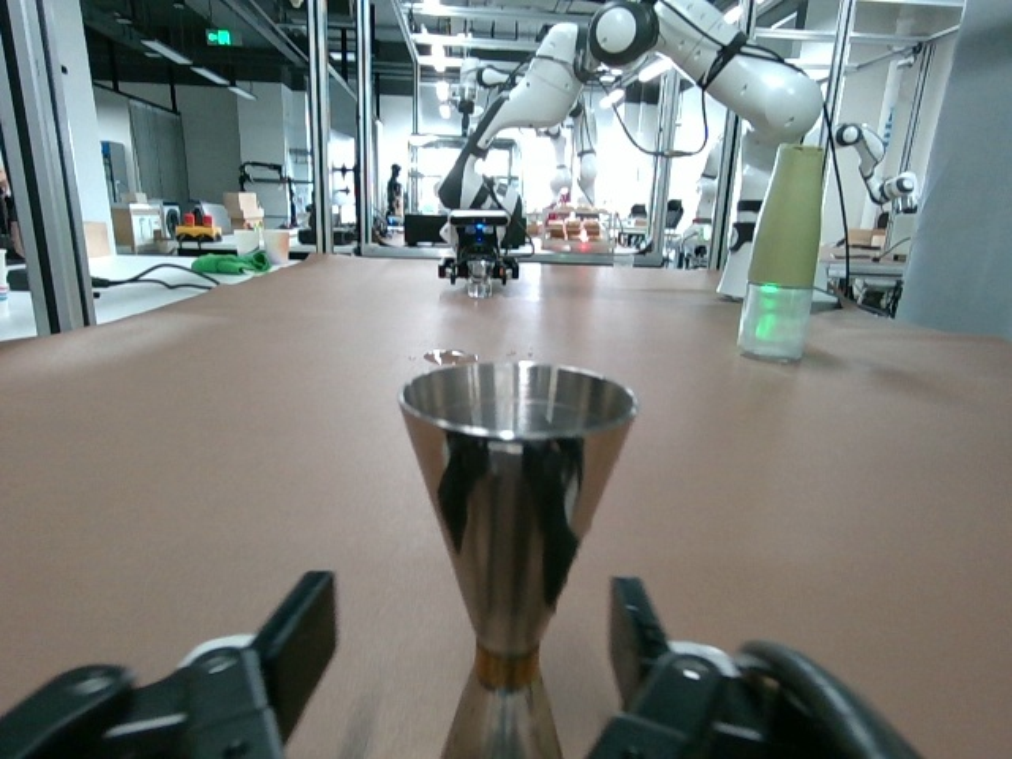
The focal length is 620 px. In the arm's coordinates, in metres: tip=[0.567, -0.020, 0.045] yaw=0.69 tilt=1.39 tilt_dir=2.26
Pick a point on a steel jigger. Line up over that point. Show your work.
Steel jigger: pixel (517, 524)
Where the gripper would land: (472, 618)
Gap right in the picture ≈ 0.011 m
Gap up in the picture ≈ -0.039 m, ignoring height (the point only appears above the landing spot because of the viewpoint)
Picture right, in the arm's axes = (cos(yaw), sin(yaw)) = (cos(0.69), sin(0.69)) = (0.771, 0.637)
Picture up, in the arm's axes = (-sin(yaw), cos(yaw)) = (-0.637, 0.771)
Move = gap right × picture right + gap up × picture up = 0.011 × (0.771, 0.637) + (-0.039) × (-0.637, 0.771) = (0.033, -0.023) m
Goal = tip + move = (0.567, -0.020) + (0.033, -0.023) = (0.600, -0.043) m
Length of the move = √(0.033² + (-0.023)²) = 0.040 m
Lined up already (within 0.02 m)? 0.040 ≥ 0.02, so no
